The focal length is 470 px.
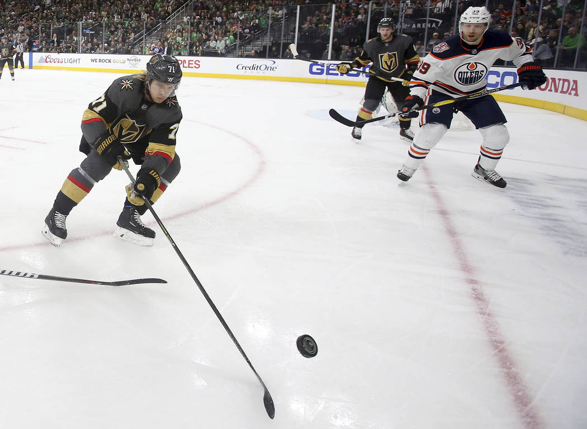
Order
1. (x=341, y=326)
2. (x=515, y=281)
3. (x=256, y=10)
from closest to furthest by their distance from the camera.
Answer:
(x=341, y=326), (x=515, y=281), (x=256, y=10)

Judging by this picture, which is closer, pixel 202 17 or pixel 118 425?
pixel 118 425

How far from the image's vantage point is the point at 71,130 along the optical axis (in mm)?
4371

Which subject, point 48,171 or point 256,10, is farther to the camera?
point 256,10

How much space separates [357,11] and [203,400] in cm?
1135

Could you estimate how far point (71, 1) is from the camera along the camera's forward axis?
19.8 meters

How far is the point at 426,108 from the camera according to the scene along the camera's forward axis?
3.04 m

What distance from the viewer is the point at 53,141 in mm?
3896

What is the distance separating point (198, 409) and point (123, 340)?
1.20ft

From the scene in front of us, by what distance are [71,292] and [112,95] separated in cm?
77

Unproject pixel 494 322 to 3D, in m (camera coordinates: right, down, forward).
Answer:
(0.66, 0.35, 1.52)

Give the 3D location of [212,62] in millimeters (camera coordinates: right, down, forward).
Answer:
(-2168, -4074, 12500)

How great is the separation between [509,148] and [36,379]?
429 centimetres

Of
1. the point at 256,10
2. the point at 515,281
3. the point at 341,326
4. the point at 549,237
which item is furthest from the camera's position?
the point at 256,10

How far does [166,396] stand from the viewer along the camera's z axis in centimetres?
113

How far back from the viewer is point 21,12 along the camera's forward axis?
2003cm

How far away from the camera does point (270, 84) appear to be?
1052 centimetres

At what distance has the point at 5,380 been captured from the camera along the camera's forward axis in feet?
3.74

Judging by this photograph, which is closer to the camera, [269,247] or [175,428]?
[175,428]

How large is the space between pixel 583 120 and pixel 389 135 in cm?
316

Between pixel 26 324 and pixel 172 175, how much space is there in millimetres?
918

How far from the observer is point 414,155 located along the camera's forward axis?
3037mm

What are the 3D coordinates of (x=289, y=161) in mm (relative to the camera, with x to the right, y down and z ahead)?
(-32, -411, 3584)
